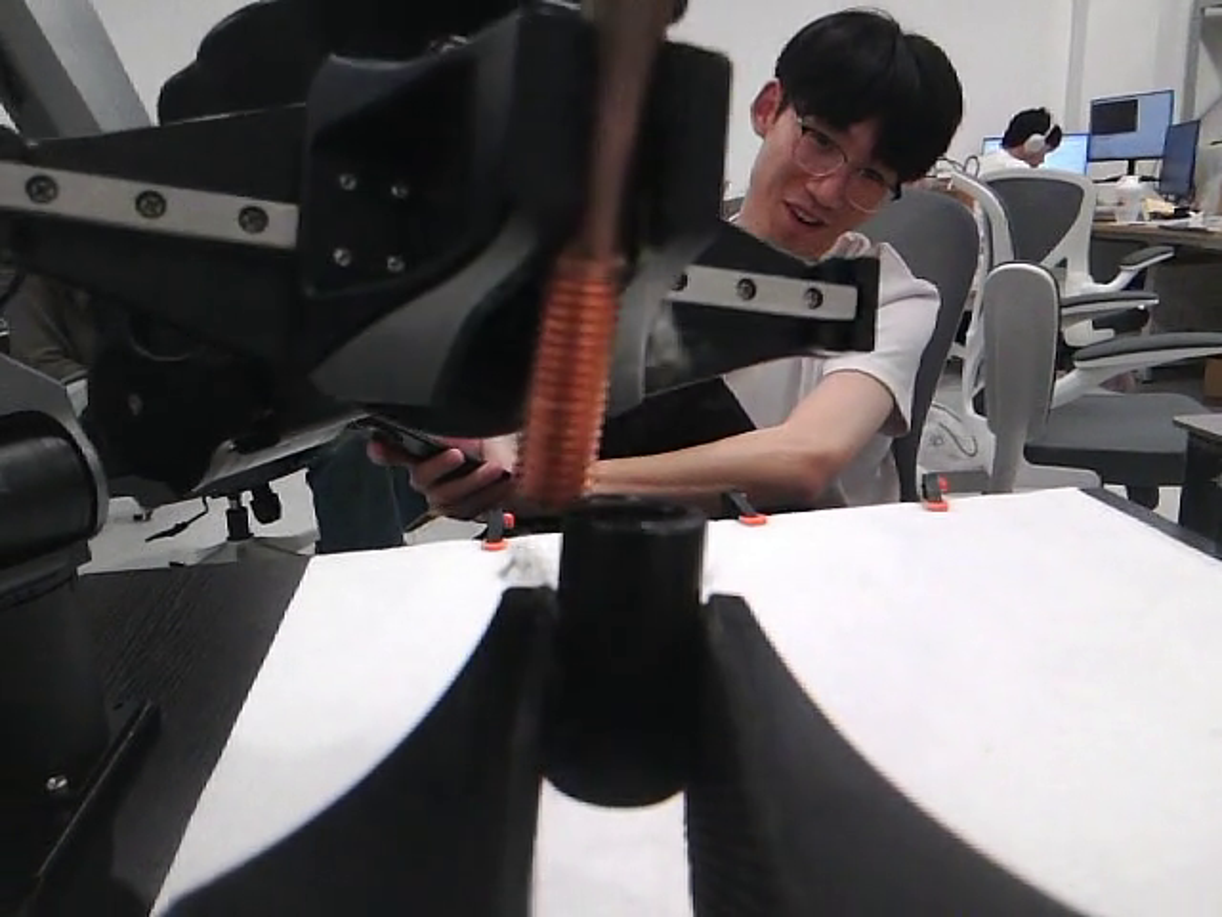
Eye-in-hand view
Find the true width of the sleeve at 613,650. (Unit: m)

0.015 m

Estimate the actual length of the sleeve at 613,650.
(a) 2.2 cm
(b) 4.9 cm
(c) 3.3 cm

c

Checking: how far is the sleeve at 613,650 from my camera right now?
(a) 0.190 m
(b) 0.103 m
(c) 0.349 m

b

